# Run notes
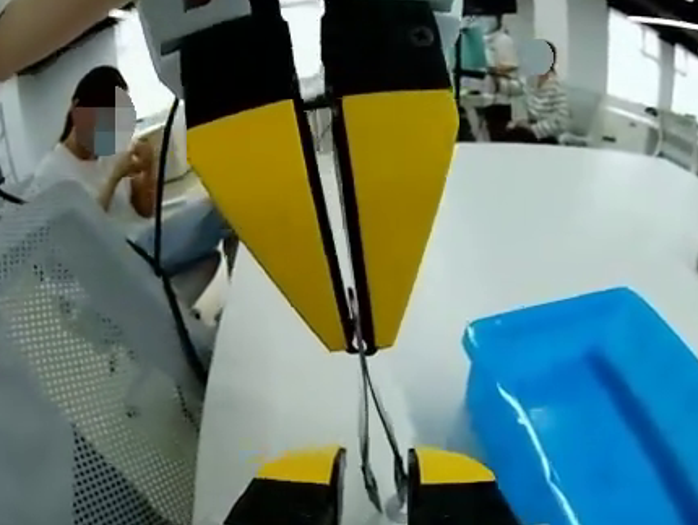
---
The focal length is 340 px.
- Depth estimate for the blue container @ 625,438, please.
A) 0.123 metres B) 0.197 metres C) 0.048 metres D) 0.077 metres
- A)
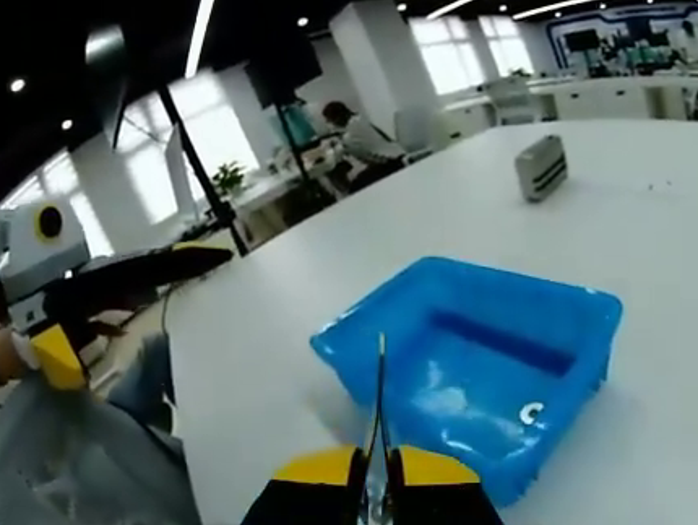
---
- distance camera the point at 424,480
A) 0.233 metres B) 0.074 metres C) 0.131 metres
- B)
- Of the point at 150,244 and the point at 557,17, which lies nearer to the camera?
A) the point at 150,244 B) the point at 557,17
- A)
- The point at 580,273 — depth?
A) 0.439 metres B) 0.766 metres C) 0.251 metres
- C)
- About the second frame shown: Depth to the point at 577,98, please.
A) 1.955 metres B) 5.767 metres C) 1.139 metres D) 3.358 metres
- A)
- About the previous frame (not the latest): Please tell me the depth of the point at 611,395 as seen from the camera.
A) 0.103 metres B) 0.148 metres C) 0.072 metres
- B)
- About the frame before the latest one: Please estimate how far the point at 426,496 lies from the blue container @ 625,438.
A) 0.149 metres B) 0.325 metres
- A)
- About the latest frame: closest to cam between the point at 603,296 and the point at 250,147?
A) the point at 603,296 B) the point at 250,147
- A)
